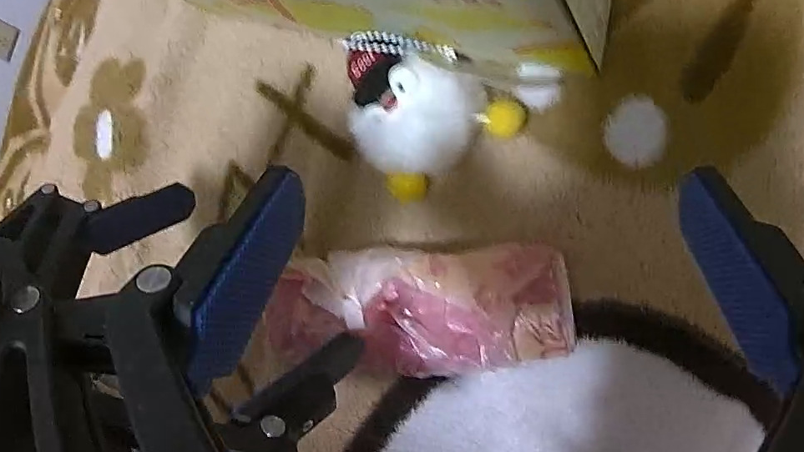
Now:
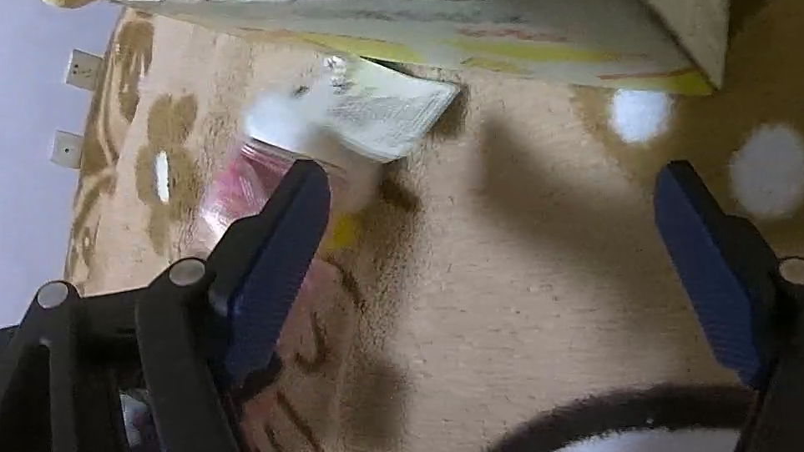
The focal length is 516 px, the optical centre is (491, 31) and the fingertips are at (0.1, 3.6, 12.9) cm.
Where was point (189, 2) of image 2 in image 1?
out of view
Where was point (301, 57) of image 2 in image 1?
[253, 29]
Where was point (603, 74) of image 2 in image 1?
[516, 45]
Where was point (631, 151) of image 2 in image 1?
[530, 114]
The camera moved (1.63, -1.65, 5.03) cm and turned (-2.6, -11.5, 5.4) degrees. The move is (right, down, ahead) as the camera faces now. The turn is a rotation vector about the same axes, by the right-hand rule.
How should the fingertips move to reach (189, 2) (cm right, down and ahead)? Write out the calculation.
Same point in image 1: out of view, so can't triangulate
Depth by eye ≈ 11.8 cm
Right of the camera ≈ -7.9 cm
Down from the camera ≈ -0.7 cm
Offset = (right, down, depth) − fingertips = (-7.9, -0.7, 11.8) − (0.1, 3.6, 12.9) = (-8.0, -4.3, -1.1) cm
Between the fingers? no
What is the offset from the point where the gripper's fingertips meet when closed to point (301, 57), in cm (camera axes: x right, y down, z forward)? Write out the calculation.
Same point in image 1: (253, 29)
Lens distortion: too large to triangulate
Depth by eye ≈ 24.4 cm
Right of the camera ≈ -9.4 cm
Down from the camera ≈ 1.3 cm
Offset = (right, down, depth) − fingertips = (-9.4, 1.3, 24.4) − (0.1, 3.6, 12.9) = (-9.5, -2.3, 11.5) cm
Between the fingers? no
